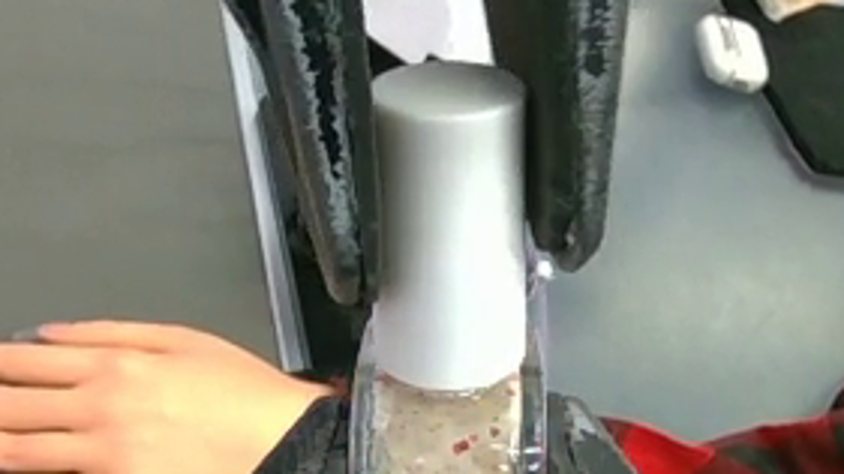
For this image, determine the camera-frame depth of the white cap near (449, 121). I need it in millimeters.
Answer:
105 millimeters
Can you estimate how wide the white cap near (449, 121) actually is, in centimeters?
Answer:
1.3 centimeters
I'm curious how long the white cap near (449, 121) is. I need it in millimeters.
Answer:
32 millimeters
